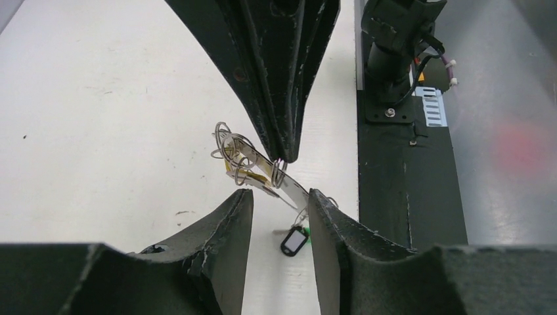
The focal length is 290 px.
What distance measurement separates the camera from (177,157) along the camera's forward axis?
16.33 inches

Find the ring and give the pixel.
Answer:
[278, 174]

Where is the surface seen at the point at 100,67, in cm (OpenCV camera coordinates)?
(-32.1, -16.3, 49.9)

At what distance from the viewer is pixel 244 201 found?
0.122 m

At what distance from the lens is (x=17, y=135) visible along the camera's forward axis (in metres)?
0.448

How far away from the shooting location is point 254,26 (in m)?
0.086

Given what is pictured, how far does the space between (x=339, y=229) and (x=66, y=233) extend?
426mm

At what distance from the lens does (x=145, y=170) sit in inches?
16.08

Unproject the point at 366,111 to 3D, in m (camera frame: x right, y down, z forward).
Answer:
(0.125, -0.072, 0.419)

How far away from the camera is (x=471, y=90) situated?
432 mm

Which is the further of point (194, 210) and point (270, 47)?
point (194, 210)

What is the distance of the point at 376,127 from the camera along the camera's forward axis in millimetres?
412

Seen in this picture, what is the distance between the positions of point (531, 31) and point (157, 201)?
65.4cm

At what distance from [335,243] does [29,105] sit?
601 mm

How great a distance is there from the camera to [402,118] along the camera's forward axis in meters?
0.411

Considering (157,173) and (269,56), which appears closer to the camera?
(269,56)

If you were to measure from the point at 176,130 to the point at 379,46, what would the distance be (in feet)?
1.043
